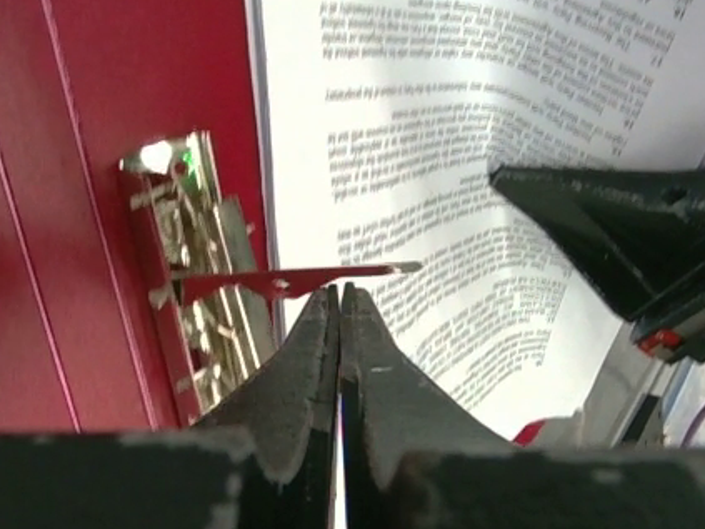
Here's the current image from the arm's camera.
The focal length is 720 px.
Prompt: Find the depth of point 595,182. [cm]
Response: 27.2 centimetres.

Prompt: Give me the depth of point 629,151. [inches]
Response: Depth: 10.5 inches.

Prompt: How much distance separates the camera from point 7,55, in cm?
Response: I'd estimate 14.1 centimetres.

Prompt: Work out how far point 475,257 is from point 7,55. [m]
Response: It's about 0.212 metres.

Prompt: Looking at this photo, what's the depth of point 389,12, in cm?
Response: Roughly 23.7 centimetres from the viewpoint.

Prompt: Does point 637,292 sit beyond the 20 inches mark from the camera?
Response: no

